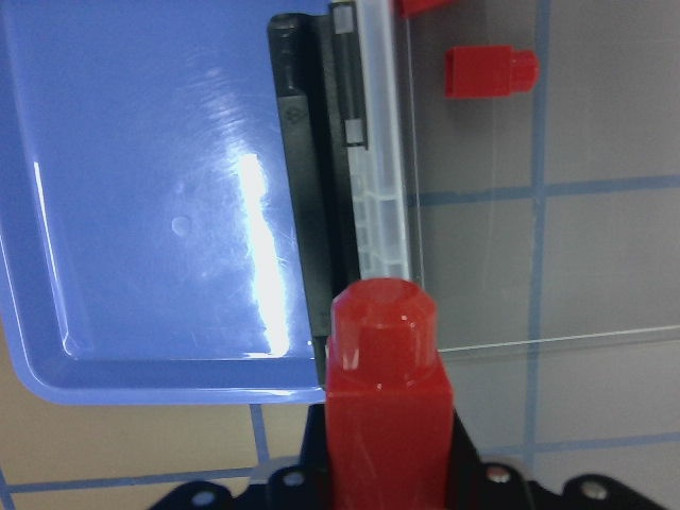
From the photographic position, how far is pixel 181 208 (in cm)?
36.9

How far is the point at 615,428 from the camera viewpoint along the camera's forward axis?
1.447 feet

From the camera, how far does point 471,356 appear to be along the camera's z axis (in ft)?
1.355

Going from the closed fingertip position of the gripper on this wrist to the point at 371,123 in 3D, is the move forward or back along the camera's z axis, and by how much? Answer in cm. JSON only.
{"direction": "forward", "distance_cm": 3.4}

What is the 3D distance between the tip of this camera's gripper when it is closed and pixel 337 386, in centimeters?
5.1

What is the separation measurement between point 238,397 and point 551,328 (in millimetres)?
261

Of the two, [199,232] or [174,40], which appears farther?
[199,232]

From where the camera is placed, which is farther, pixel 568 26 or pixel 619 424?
pixel 619 424

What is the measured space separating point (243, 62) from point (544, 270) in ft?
0.903

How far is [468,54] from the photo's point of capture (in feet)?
1.006

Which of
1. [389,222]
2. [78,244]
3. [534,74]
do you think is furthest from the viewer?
[78,244]

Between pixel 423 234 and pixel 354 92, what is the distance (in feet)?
0.653

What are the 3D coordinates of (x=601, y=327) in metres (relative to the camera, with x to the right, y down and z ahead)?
(0.215, 0.059, 0.409)

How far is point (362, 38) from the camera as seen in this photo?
185 mm

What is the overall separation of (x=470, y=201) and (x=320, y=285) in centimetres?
18.3

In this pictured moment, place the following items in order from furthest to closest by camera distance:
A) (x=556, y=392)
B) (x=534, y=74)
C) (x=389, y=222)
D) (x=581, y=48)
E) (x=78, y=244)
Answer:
(x=556, y=392) > (x=78, y=244) > (x=581, y=48) > (x=534, y=74) > (x=389, y=222)

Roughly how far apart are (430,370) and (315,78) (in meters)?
0.137

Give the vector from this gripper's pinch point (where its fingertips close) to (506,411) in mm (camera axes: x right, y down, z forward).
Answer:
(130, 78, 271)

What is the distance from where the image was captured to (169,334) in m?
0.399

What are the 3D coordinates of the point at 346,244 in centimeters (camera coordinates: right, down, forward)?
(0.2, -0.6, 22.7)

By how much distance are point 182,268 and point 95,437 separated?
0.181 metres

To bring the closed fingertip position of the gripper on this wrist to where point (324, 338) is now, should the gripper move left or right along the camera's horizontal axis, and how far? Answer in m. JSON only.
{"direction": "left", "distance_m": 0.021}

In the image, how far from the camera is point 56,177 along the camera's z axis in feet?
1.182

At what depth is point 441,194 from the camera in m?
0.370

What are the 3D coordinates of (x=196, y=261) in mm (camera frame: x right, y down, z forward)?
(-114, 4, 381)

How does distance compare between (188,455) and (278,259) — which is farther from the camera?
(188,455)

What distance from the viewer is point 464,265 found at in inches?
15.27
